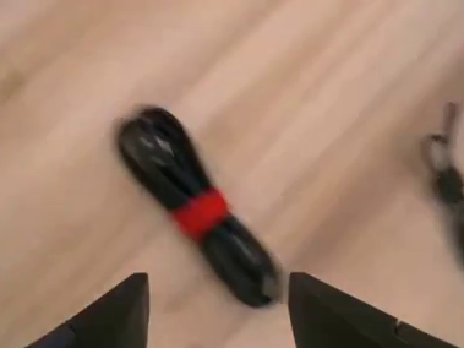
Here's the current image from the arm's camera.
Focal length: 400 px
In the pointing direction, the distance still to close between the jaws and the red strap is 0.103 m.
